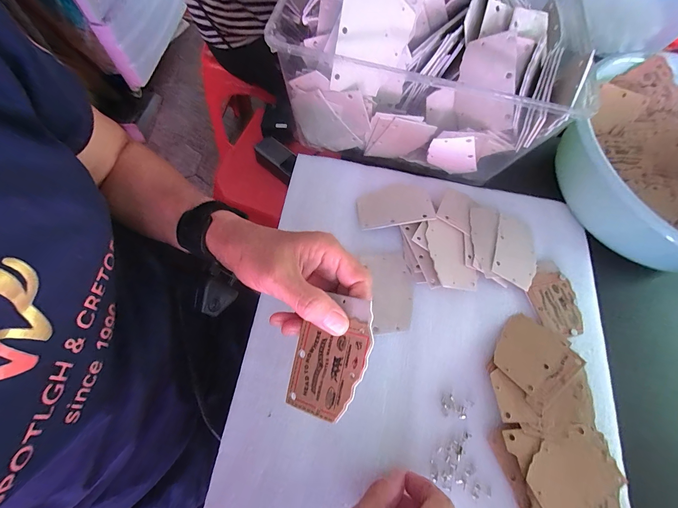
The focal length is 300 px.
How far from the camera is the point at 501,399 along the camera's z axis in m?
0.279

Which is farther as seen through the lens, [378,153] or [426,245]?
[378,153]

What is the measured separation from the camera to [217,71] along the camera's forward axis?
873 millimetres

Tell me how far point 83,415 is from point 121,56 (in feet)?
4.754

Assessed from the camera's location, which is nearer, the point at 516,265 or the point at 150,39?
the point at 516,265

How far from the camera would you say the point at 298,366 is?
0.221 metres

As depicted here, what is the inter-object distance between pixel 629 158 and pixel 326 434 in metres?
0.503

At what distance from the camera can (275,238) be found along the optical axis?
8.99 inches

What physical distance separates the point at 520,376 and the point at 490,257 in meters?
0.123

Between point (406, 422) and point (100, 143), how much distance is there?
0.399 m

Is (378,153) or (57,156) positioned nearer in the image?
(57,156)

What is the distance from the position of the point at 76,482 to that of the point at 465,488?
12.70 inches

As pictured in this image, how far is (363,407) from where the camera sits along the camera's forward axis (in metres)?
0.279

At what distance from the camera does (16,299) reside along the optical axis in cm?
16.7

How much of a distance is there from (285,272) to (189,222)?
4.48 inches

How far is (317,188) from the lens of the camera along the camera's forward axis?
0.407 metres

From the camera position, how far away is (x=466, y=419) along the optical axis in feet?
0.918

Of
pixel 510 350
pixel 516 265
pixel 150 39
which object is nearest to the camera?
pixel 510 350

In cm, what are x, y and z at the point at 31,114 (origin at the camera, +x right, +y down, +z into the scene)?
(-18.9, -8.6, 18.3)

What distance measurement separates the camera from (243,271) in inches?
8.56

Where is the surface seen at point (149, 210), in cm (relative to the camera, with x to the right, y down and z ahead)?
(-18.3, -4.2, 28.8)

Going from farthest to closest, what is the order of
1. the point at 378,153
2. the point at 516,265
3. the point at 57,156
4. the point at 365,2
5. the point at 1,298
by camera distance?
1. the point at 378,153
2. the point at 516,265
3. the point at 365,2
4. the point at 57,156
5. the point at 1,298

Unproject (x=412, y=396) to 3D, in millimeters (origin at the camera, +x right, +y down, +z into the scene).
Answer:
(71, 137, 286)
